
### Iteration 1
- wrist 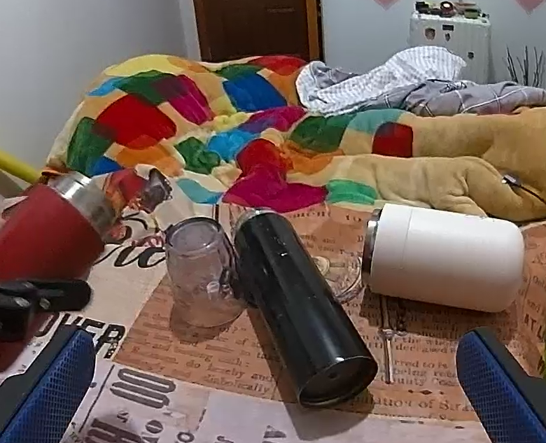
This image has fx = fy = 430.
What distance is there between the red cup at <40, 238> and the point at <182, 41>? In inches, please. roughly 116.6 inches
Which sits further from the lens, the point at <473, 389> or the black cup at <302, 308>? the black cup at <302, 308>
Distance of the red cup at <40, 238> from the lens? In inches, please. roughly 8.4 inches
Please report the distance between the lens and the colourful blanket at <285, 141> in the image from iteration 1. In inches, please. roughly 34.9 inches
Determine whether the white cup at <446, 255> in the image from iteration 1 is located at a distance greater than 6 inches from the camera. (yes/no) yes

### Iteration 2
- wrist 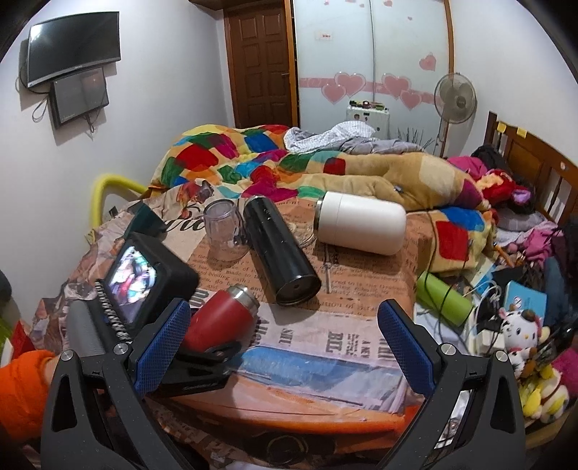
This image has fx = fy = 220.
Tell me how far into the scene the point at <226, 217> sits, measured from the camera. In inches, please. roughly 13.0 inches
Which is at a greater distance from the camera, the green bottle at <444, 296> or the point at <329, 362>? the green bottle at <444, 296>
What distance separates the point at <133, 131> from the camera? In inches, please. roughly 49.1 inches
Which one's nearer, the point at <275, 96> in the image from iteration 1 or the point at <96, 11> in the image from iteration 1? the point at <275, 96> in the image from iteration 1
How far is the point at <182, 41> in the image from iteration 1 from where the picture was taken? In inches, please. roughly 111.7 inches

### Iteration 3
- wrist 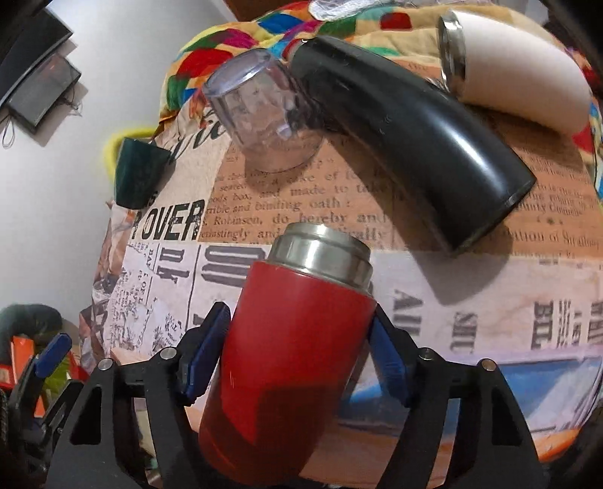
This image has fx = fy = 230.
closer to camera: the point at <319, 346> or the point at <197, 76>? the point at <319, 346>
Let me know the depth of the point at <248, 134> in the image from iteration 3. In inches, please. roughly 5.8 inches

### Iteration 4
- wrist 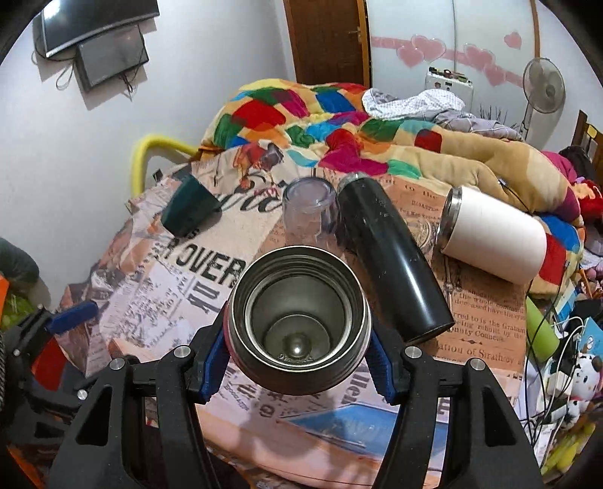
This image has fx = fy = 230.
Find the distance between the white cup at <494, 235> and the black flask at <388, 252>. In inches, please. roughly 4.8 inches
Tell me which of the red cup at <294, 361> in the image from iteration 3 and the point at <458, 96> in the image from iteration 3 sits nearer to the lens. the red cup at <294, 361> in the image from iteration 3
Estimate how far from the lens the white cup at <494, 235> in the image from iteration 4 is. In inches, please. roughly 6.8 inches
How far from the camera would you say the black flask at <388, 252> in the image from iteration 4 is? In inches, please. roughly 7.9 inches
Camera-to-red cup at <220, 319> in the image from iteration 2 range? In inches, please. roughly 8.9 inches
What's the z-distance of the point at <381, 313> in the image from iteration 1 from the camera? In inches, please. roughly 15.3 inches
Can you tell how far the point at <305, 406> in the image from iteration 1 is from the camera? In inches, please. roughly 12.3 inches
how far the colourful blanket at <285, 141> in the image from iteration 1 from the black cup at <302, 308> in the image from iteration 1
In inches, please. roughly 23.8 inches
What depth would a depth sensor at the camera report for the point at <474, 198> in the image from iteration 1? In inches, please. roughly 25.4 inches
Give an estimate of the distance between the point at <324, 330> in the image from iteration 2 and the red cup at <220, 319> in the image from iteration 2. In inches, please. roughly 5.1 inches
